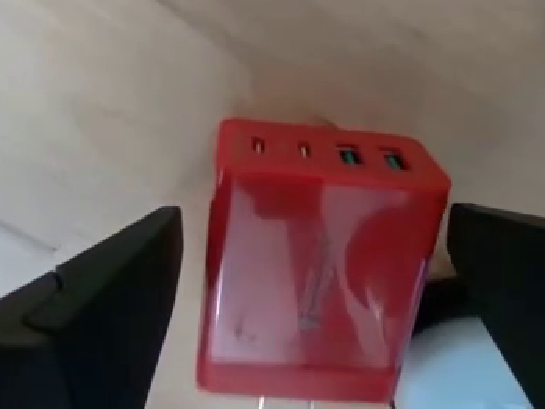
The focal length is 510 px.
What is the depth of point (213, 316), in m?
0.10
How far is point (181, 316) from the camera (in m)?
0.14
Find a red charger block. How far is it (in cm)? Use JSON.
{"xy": [314, 261], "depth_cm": 9.7}
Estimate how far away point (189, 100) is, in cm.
11.4
